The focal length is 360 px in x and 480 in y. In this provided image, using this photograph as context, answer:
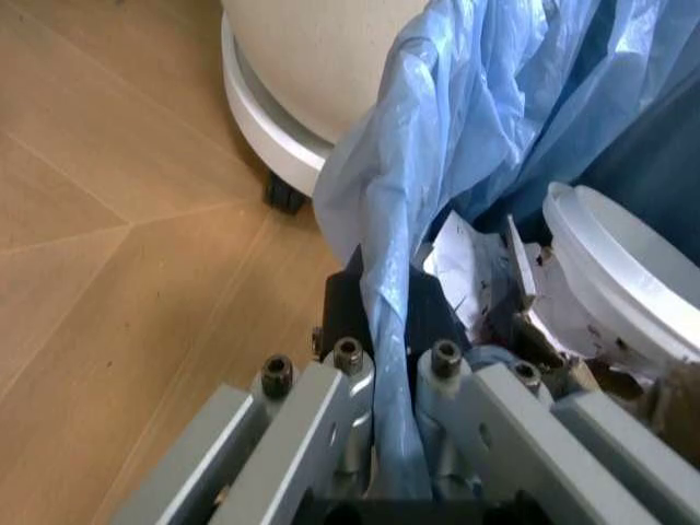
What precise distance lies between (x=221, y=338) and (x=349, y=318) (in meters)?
0.354

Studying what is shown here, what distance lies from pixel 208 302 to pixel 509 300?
1.203 feet

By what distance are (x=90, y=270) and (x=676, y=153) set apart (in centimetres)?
53.0

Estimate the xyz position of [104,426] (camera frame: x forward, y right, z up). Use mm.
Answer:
(373, -256, -129)

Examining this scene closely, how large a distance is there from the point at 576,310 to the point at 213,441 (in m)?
0.161

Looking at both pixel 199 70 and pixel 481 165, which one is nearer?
pixel 481 165

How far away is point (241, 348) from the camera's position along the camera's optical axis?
43.2 centimetres

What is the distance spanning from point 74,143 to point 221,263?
23.7cm

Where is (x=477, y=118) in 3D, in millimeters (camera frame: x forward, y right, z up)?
(166, 62, 51)

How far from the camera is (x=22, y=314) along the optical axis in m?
0.390

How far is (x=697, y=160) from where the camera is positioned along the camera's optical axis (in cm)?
16.5

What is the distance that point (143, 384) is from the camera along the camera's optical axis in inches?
15.52

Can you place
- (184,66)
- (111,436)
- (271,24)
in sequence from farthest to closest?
1. (184,66)
2. (111,436)
3. (271,24)

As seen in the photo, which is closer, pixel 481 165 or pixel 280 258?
pixel 481 165

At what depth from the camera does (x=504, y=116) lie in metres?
0.171

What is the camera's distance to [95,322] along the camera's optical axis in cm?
40.3

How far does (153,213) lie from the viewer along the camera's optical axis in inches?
18.22

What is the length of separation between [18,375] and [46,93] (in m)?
0.303

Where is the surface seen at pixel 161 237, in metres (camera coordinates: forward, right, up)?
(0.454, -0.237, 0.025)

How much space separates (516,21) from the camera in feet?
0.497

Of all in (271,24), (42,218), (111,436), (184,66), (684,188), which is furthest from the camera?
(184,66)

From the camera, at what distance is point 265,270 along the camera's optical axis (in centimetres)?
47.2

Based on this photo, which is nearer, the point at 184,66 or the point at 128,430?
the point at 128,430
